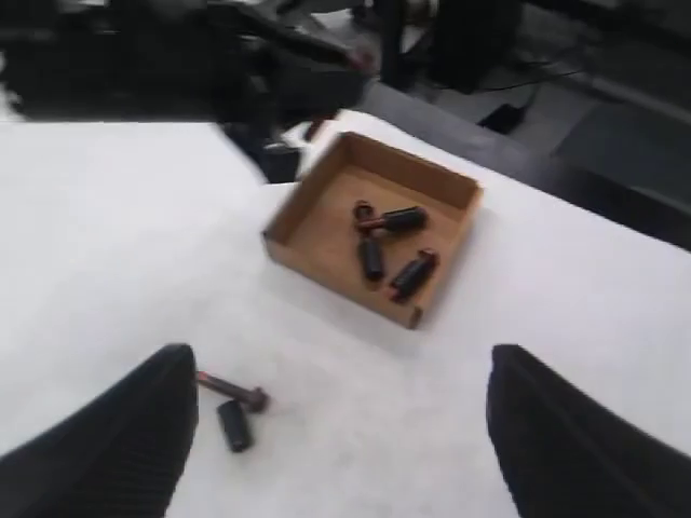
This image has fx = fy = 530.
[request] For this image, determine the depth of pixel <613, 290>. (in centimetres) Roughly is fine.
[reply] 49 centimetres
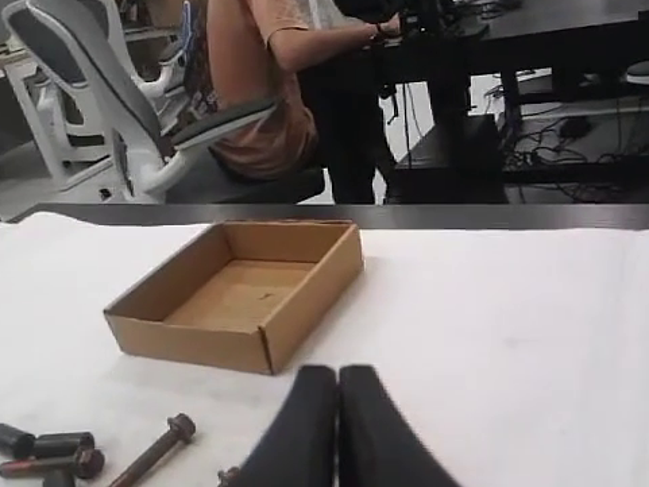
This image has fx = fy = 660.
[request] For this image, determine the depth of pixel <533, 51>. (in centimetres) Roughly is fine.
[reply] 127 centimetres
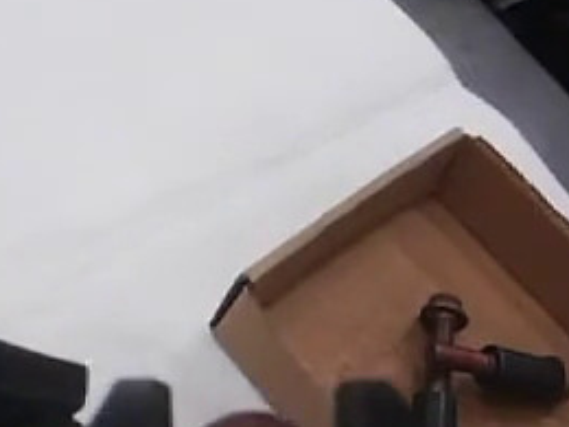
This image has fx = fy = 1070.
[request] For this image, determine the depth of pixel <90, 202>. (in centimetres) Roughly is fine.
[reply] 44 centimetres
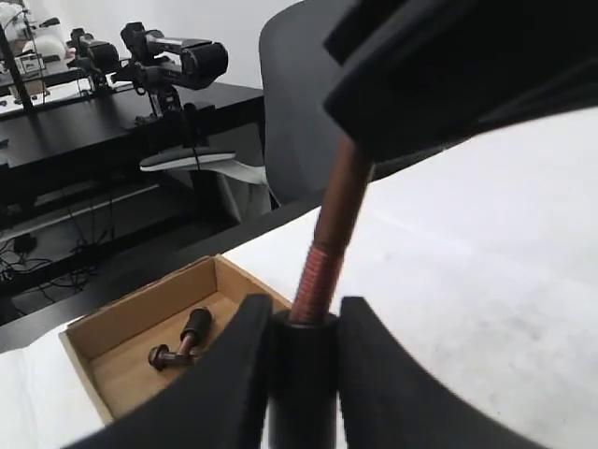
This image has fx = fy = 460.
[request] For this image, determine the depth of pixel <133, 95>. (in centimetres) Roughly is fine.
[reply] 178 centimetres
